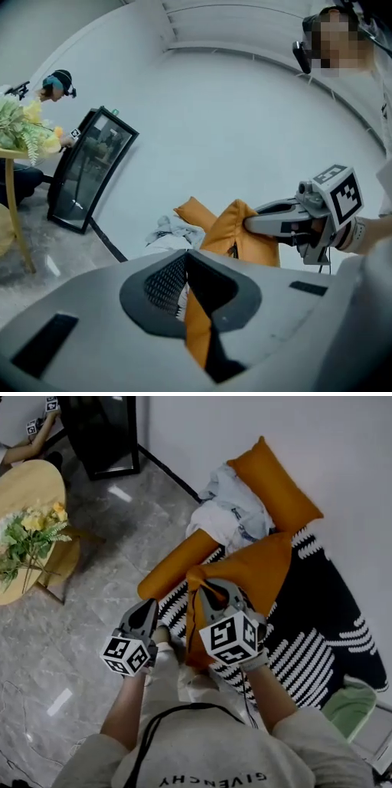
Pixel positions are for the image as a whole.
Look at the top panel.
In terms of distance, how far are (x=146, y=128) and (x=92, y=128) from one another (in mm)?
485

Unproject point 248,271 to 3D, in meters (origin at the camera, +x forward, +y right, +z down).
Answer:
(0.065, 0.035, 0.049)

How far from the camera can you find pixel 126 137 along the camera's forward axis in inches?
30.48

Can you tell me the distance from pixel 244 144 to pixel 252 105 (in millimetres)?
437

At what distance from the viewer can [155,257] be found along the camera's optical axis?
0.090 m

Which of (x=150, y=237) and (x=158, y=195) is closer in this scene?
(x=150, y=237)

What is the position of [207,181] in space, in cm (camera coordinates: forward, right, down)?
(78.1, 7.6, -10.2)

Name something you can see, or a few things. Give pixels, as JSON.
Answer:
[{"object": "cushion", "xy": [228, 233]}]

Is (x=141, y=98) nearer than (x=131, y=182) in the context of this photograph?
No

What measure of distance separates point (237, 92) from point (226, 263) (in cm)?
133.8

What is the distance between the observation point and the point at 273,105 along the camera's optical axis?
77.6cm

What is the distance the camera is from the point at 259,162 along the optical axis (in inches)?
29.18

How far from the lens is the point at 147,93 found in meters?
1.032

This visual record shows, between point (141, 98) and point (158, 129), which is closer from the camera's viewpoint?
point (158, 129)

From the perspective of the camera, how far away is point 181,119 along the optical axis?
890 mm

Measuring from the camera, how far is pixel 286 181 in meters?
0.695

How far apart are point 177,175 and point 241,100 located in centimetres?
89.1

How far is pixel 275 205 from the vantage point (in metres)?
0.197
